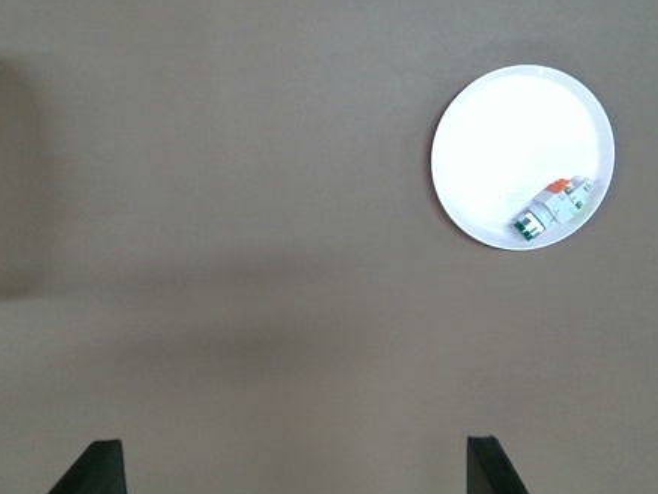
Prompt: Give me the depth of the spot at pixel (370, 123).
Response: about 59.2 centimeters

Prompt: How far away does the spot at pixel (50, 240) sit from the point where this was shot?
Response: about 61.6 centimeters

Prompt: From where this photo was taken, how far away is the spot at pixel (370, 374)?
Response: about 63.8 centimeters

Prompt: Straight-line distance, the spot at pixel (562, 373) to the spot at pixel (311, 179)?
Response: about 34.6 centimeters

